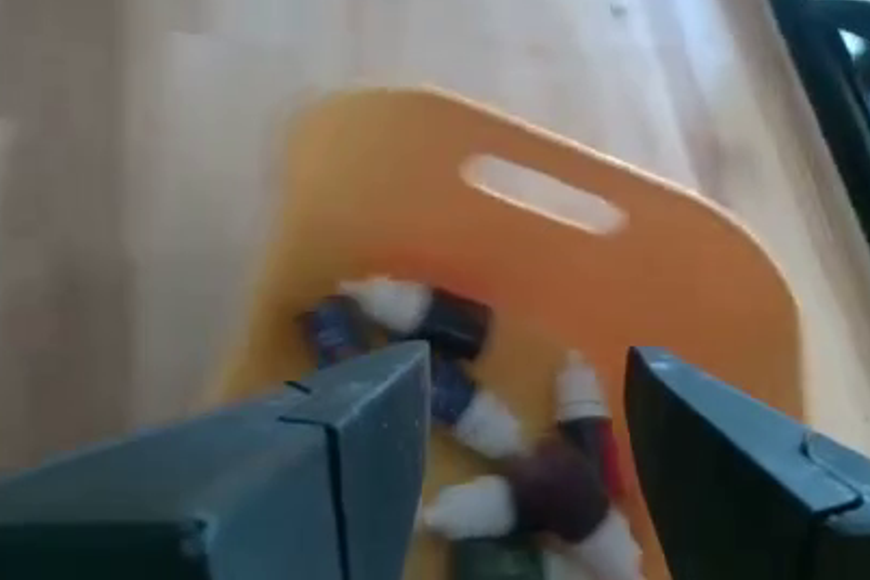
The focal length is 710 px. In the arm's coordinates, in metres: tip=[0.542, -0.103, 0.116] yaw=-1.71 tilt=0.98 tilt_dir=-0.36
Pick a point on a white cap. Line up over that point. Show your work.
White cap: at (397, 301)
Spot straight below the gripper: (380, 534)
Gap right in the picture ≈ -0.003 m
Gap up in the picture ≈ 0.065 m
Picture right, in the arm's axes = (cos(yaw), sin(yaw)) = (cos(-1.71), sin(-1.71)) = (-0.139, -0.990)
Picture up, in the arm's axes = (-sin(yaw), cos(yaw)) = (0.990, -0.139)
Move = gap right × picture right + gap up × picture up = -0.003 × (-0.139, -0.990) + 0.065 × (0.990, -0.139) = (0.065, -0.006) m
Goal = tip + move = (0.542, -0.103) + (0.065, -0.006) = (0.607, -0.109) m
Length of the move = √(0.065² + (-0.006)²) = 0.065 m
Already lined up (within 0.02 m)? 0.065 ≥ 0.02, so no
